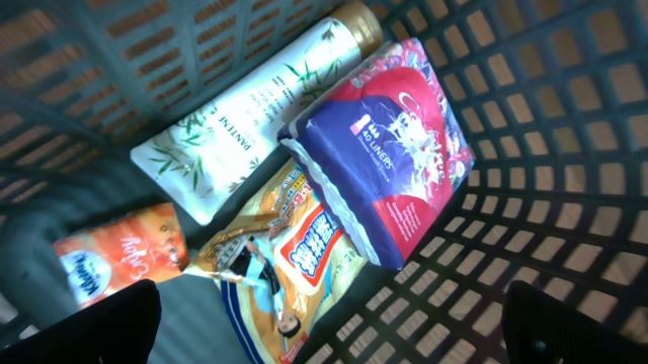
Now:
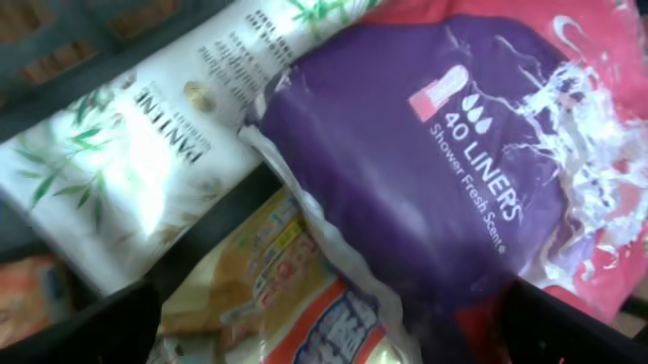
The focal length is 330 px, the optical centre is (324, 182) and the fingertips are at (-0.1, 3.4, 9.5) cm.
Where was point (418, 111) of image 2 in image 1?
[353, 131]
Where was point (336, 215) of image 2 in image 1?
[326, 171]
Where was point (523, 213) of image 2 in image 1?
[394, 166]
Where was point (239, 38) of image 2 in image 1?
[270, 90]
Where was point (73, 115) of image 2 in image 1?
[184, 128]
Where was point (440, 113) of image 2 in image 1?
[361, 131]
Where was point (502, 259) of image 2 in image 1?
[388, 183]
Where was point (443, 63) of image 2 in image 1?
[361, 113]
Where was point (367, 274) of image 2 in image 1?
[339, 196]
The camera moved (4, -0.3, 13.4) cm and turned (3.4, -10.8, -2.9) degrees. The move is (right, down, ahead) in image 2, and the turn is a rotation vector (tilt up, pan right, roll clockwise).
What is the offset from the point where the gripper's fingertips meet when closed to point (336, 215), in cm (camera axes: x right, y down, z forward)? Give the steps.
Match in image 1: (326, 171)
Lens distortion: small
Without the rotation = (326, 171) rotated by (-3.4, 10.8, 2.9) degrees = (389, 192)
Parallax in x = 389 − 336 = 53 px
Pixels from centre = 389 − 324 = 65 px
Depth = (focal length × move right − pixels from centre × move ahead) ÷ parallax = (330 × 4 − 65 × 13.4) ÷ 53 = (1320 − 871) ÷ 53 = 449 ÷ 53 = 8.5 cm
Right of the camera = (x − centre x) × depth ÷ focal length = (336 − 324) × 8.5 ÷ 330 = 0.3 cm
Down from the camera = (y − centre y) × depth ÷ focal length = (215 − 182) × 8.5 ÷ 330 = 0.8 cm
From the fingertips = (right, down, depth) − fingertips = (0.3, 0.8, 8.5) − (-0.1, 3.4, 9.5) = (0.4, -2.6, -1.0) cm
Is that point where the fingertips would close? no
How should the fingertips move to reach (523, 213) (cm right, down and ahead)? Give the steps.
Match in image 1: (394, 166)
Lens distortion: small
Without the rotation = (394, 166) rotated by (-3.4, 10.8, 2.9) degrees = (463, 191)
Parallax in x = 463 − 523 = -60 px
Pixels from centre = 463 − 324 = 139 px
Depth = (focal length × move right − pixels from centre × move ahead) ÷ parallax = (330 × 4 − 139 × 13.4) ÷ (-60) = (1320 − 1862.6) ÷ (-60) = -542.6 ÷ (-60) = 9.0 cm
Right of the camera = (x − centre x) × depth ÷ focal length = (523 − 324) × 9.0 ÷ 330 = 5.4 cm
Down from the camera = (y − centre y) × depth ÷ focal length = (213 − 182) × 9.0 ÷ 330 = 0.8 cm
From the fingertips = (right, down, depth) − fingertips = (5.4, 0.8, 9.0) − (-0.1, 3.4, 9.5) = (5.5, -2.6, -0.5) cm
Is that point where the fingertips would close? no
